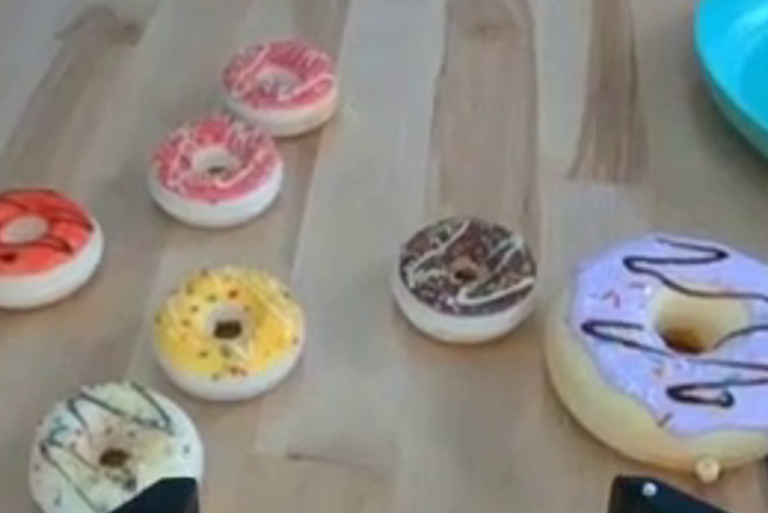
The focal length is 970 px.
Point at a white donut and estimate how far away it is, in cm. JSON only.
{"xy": [117, 440], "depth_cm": 27.5}
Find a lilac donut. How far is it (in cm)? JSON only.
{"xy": [683, 351], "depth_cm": 30.4}
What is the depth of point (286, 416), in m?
0.302
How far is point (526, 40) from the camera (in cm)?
43.7
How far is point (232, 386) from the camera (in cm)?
29.6
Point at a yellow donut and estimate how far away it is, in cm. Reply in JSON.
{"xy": [229, 324], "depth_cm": 31.3}
